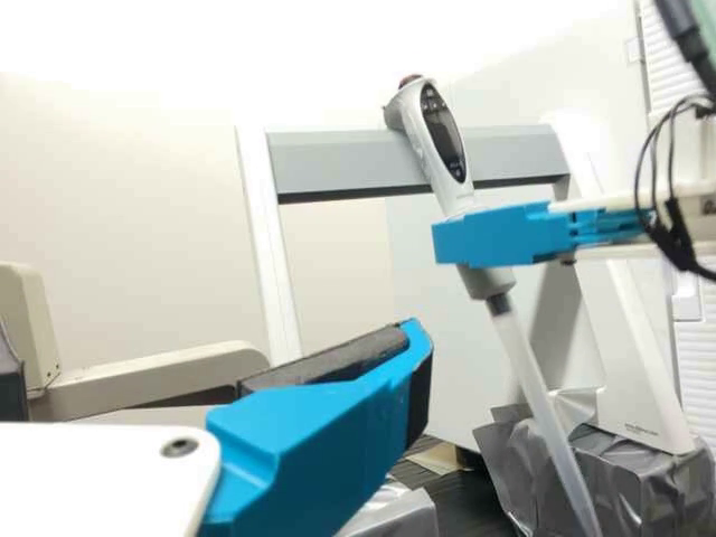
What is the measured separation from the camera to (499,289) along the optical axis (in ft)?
1.046

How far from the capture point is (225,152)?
0.941 meters

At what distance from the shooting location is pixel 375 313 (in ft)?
3.546

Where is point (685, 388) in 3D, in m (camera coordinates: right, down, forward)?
(0.262, 0.096, 0.395)

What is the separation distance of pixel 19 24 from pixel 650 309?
103.9cm

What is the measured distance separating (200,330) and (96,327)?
0.174 m

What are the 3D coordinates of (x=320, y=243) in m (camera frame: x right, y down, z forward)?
(-0.081, -0.055, 1.052)

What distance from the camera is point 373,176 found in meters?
0.361

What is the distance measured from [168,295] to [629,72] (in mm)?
787

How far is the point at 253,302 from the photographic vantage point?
960mm

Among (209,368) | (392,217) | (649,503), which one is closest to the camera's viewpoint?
(209,368)

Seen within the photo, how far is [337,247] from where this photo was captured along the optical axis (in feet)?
3.481

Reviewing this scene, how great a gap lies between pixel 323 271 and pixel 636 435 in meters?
0.740

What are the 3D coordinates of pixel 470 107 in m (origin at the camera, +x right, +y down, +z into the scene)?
(0.126, -0.180, 0.550)

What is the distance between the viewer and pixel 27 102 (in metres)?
0.845

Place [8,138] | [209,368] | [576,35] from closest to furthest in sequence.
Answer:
[209,368], [576,35], [8,138]

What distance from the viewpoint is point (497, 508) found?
1.734 ft

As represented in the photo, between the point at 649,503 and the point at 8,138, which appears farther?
the point at 8,138

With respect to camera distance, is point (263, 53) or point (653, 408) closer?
point (653, 408)

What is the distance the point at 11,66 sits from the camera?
0.840m

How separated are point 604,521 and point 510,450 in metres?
0.120

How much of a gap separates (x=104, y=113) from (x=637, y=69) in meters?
0.835

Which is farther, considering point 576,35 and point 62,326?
point 62,326
